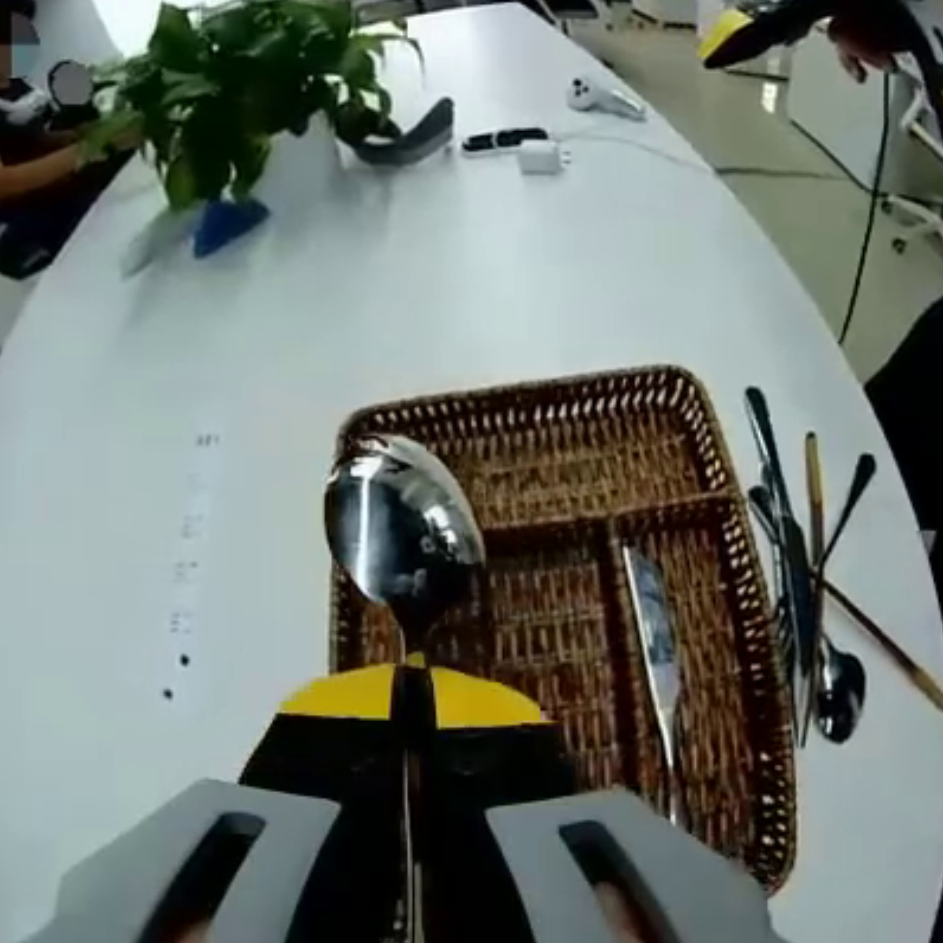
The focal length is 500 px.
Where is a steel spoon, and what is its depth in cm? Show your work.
Location: (401, 522)
Endpoints: (343, 461), (461, 597)
Size in pixels = sqrt((461 - 343)^2 + (597 - 461)^2) = 180 px
Real size: about 5.3 cm
Depth = focal length * real size / size in pixels = 500 * 5.3 / 180 = 14.7 cm
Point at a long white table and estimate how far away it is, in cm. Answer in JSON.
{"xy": [342, 309], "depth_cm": 48.9}
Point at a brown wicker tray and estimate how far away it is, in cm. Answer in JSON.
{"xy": [579, 413], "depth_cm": 35.2}
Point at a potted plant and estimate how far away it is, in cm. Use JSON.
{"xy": [259, 72], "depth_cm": 39.5}
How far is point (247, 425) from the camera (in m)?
0.437
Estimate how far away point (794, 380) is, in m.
0.335
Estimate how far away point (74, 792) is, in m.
0.273
